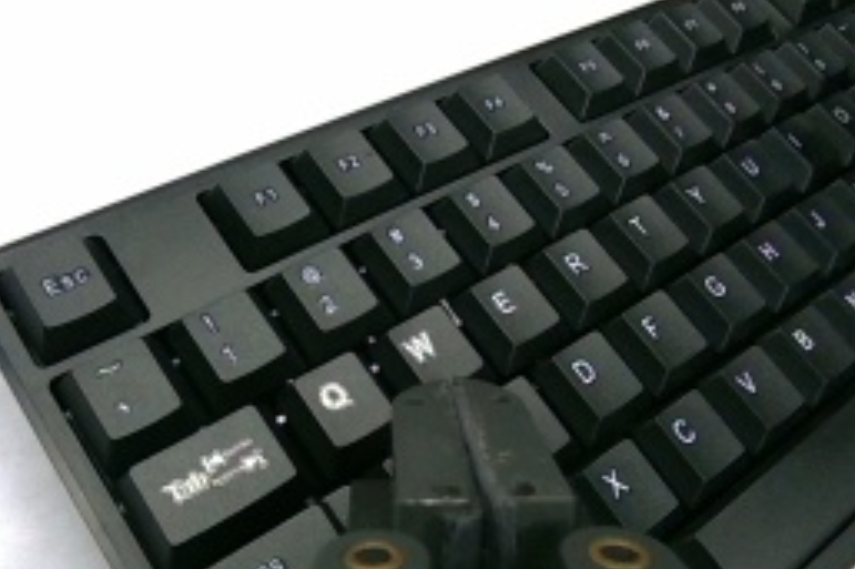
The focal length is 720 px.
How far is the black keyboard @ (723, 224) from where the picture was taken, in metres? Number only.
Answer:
0.153
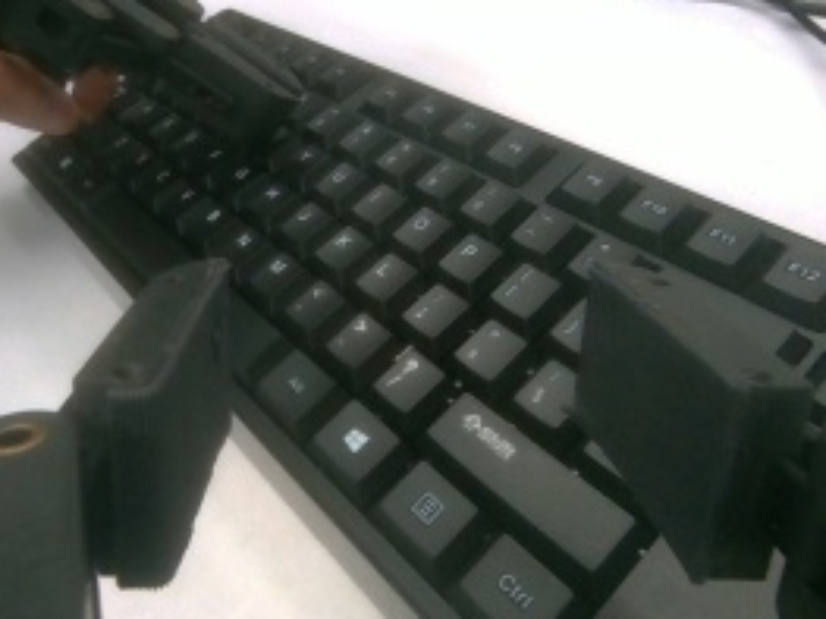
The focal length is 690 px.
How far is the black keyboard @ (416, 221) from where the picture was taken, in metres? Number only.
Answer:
0.201
